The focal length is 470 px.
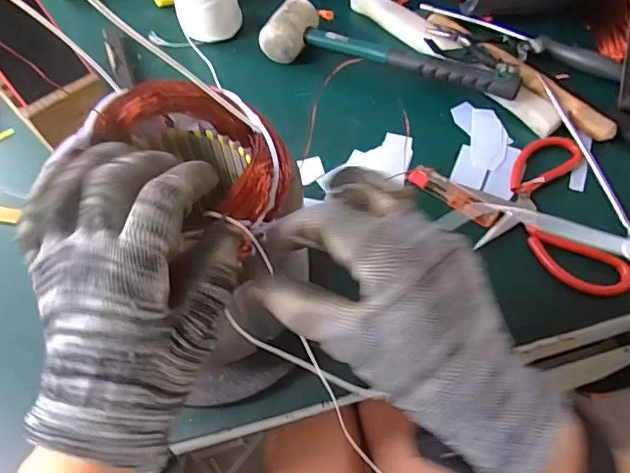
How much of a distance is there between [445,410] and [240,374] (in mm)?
203

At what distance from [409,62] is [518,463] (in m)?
0.410

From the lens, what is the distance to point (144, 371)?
19.5cm

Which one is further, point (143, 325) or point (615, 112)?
point (615, 112)

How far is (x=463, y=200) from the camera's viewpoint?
0.446 m

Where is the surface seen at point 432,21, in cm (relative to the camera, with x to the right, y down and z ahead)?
(14.0, -25.7, 56.7)

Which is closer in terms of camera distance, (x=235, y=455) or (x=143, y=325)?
(x=143, y=325)

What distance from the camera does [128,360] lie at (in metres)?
0.192

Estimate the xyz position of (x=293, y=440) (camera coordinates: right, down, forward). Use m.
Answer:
(-0.025, 0.234, 0.546)

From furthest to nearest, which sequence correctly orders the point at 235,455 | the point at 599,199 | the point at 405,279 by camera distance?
the point at 235,455 > the point at 599,199 > the point at 405,279

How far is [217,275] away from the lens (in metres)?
0.222

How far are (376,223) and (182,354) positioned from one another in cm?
10.2

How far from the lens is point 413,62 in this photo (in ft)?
1.639

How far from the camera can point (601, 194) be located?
1.414 ft

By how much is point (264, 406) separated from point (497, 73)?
1.272 ft

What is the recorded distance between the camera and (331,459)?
0.541 metres

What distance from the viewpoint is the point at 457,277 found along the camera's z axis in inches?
8.36

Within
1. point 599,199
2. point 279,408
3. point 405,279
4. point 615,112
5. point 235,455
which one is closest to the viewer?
point 405,279

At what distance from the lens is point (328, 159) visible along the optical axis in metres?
0.488

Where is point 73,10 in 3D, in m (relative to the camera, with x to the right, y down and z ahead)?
(-0.341, -0.319, 0.665)

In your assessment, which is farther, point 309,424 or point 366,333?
point 309,424

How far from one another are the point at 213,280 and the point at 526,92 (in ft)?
1.345

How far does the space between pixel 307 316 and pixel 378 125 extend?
33.3 centimetres
